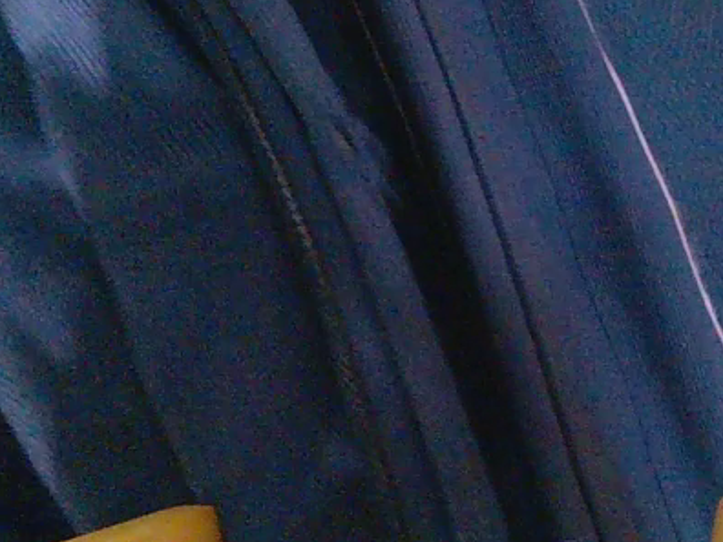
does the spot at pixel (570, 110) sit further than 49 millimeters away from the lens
yes
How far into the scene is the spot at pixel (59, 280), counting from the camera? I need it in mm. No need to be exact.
It's roughly 101 millimeters from the lens.
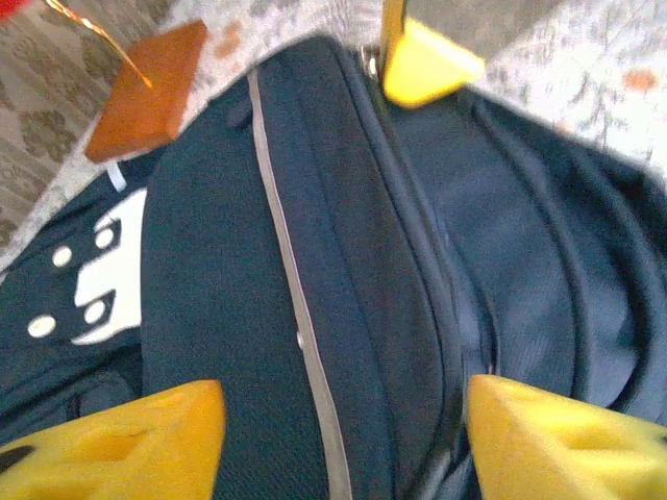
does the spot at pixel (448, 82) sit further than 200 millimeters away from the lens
no
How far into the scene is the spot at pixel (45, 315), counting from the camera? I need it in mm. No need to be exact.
It's roughly 249 millimeters from the lens.
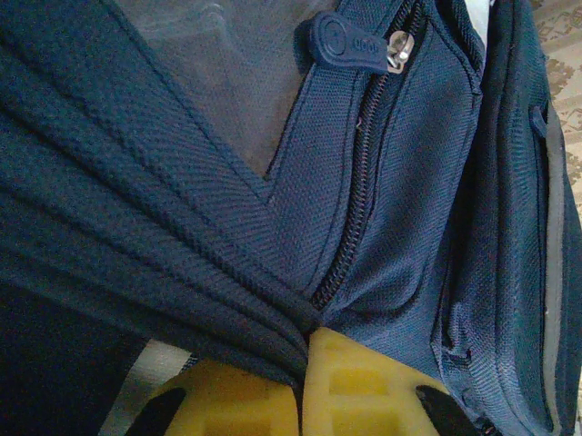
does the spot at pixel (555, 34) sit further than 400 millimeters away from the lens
yes
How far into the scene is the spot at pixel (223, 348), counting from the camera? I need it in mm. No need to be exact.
It's roughly 69 millimeters from the lens.
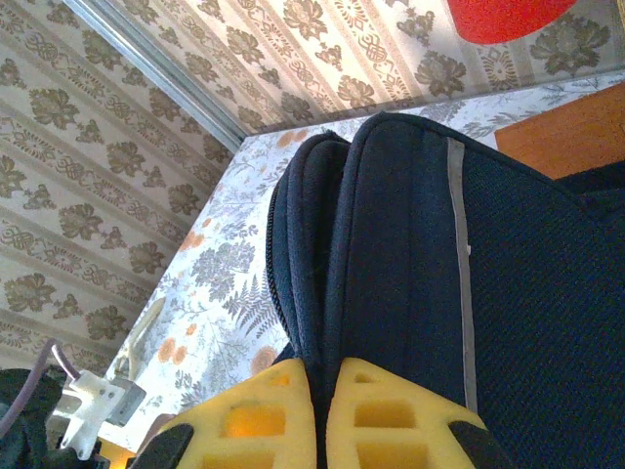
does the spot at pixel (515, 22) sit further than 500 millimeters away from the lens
no
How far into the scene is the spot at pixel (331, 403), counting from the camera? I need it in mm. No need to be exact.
It's roughly 70 millimeters from the lens.
